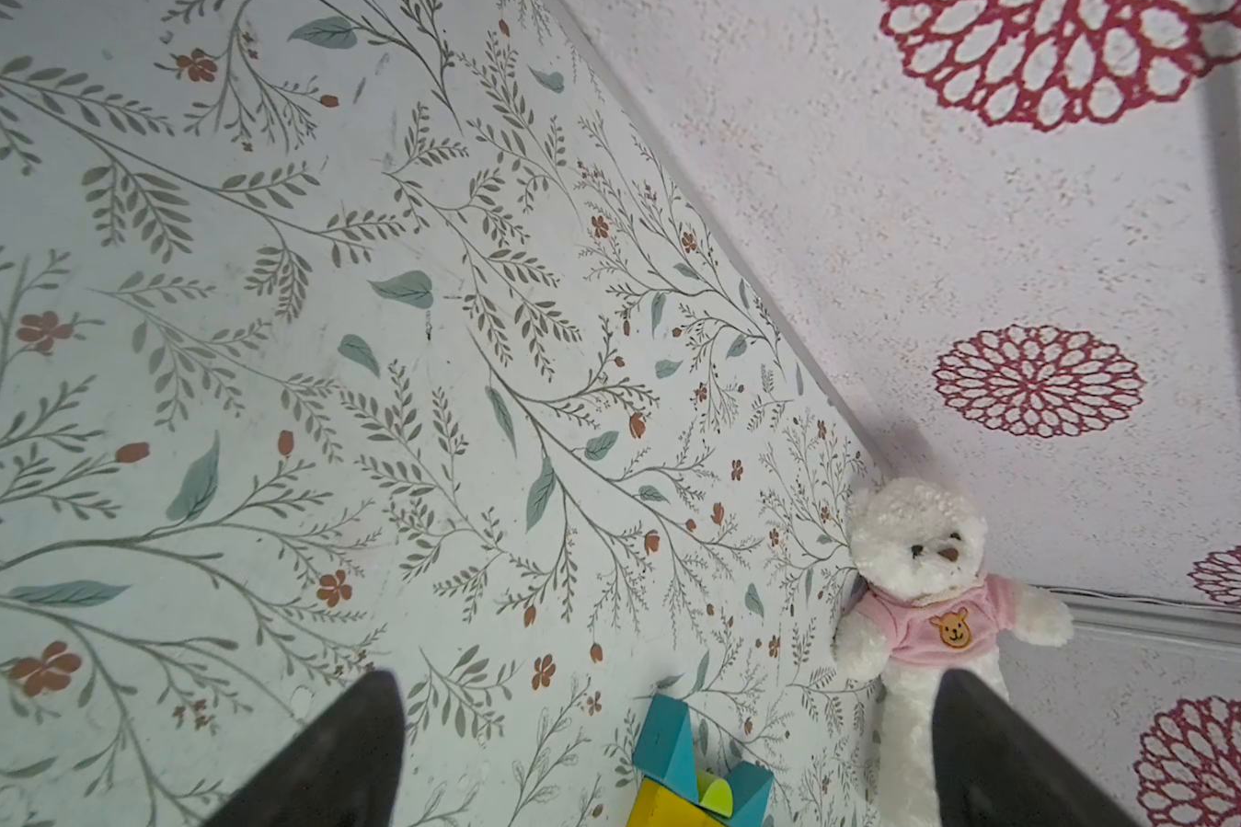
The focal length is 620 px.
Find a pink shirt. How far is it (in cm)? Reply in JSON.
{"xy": [936, 634], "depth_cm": 57.9}
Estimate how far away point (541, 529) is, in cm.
36.0
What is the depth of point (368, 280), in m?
0.306
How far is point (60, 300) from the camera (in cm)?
22.1
